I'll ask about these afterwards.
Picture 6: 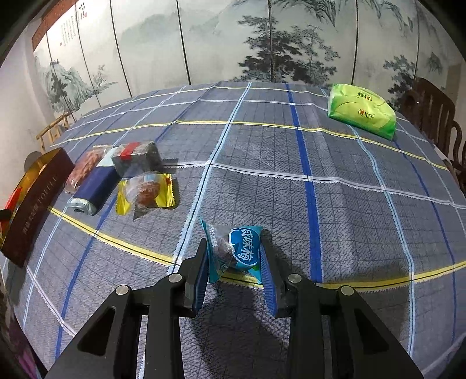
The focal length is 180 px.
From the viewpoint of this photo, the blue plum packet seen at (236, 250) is 10.8 cm away.
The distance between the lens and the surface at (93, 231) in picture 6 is 14.6 cm.
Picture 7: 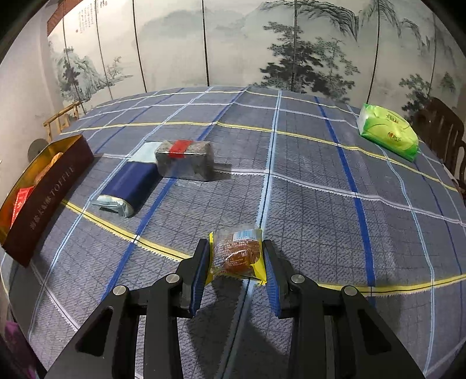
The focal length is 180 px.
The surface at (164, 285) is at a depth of 6.8 cm.
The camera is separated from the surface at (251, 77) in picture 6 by 82.6 cm.
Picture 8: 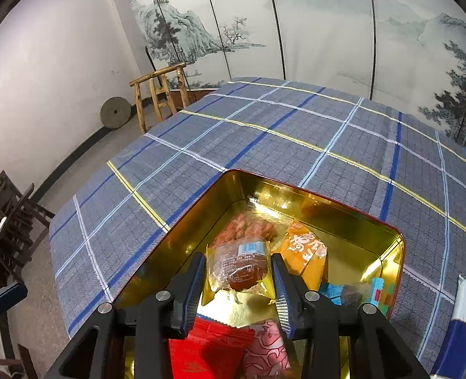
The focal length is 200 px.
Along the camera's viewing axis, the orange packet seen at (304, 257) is 13.1 cm out.
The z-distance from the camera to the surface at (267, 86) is 48.2 cm.
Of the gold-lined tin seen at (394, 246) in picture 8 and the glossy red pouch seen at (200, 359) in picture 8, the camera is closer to the glossy red pouch.
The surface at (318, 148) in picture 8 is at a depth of 26.9 cm.
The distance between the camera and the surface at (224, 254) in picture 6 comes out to 11.0 cm.
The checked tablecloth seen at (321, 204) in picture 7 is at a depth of 16.2 cm.
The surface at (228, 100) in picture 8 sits 45.5 cm from the camera.
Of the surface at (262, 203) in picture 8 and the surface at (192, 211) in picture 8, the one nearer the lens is the surface at (192, 211) in picture 8.
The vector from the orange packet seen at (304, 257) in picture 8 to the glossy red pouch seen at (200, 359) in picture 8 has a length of 10.5 cm.
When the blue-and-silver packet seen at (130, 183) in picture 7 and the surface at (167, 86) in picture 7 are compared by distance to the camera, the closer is the blue-and-silver packet seen at (130, 183) in picture 7.
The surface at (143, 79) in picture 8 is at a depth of 107.0 cm.
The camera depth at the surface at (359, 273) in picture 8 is 14.1 cm.
